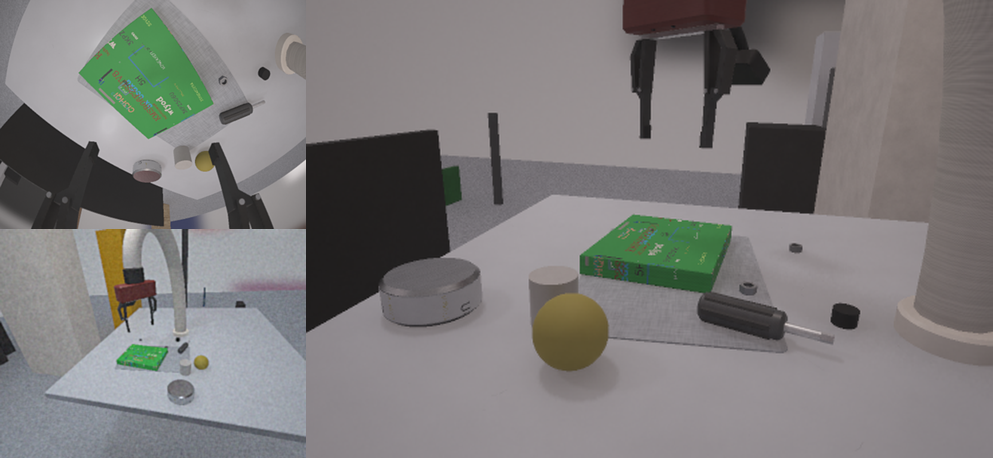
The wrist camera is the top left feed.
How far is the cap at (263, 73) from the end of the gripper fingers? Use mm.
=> I estimate 251 mm.
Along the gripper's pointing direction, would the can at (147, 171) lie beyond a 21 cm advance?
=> No.
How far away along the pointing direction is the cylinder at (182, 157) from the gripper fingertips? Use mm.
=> The cylinder at (182, 157): 109 mm.
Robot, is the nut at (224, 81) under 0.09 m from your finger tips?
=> No.
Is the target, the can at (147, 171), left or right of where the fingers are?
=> Left, I think.
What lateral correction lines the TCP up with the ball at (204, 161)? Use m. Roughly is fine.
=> Around 0.12 m right.
